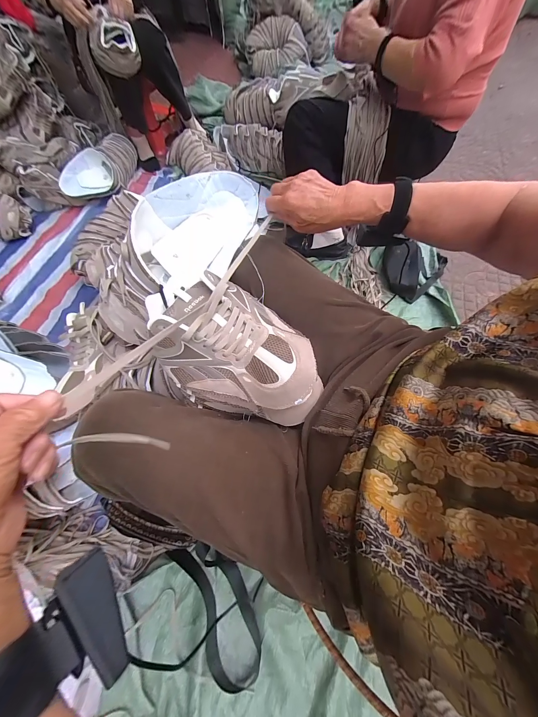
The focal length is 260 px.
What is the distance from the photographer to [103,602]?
17.5cm

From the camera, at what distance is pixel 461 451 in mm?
178

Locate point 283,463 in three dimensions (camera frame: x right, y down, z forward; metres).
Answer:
(0.018, 0.133, 0.330)

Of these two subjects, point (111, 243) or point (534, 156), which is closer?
point (111, 243)

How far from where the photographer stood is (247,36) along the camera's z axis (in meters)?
1.590

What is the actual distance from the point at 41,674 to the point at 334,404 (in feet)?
0.999

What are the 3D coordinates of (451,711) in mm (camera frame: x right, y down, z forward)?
(76, 146, 109)

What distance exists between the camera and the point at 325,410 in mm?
339

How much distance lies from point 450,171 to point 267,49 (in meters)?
1.309

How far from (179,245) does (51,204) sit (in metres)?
1.193

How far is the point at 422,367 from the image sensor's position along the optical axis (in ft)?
0.781

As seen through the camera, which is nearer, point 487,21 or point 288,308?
point 288,308

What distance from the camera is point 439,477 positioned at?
18.5 centimetres

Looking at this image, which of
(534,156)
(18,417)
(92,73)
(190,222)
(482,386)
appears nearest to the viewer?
(18,417)

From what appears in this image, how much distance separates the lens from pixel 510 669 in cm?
12.3

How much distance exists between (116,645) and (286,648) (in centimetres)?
55.3

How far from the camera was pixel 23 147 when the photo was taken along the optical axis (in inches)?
42.89

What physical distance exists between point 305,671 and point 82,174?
1801 mm

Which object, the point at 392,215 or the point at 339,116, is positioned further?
the point at 339,116

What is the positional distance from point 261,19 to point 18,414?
249.3 cm

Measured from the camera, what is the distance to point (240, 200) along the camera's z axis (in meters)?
0.482

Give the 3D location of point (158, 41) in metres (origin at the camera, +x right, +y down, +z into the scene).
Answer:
(-0.426, -1.223, 1.011)

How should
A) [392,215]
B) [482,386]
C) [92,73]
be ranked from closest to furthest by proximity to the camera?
[482,386], [392,215], [92,73]
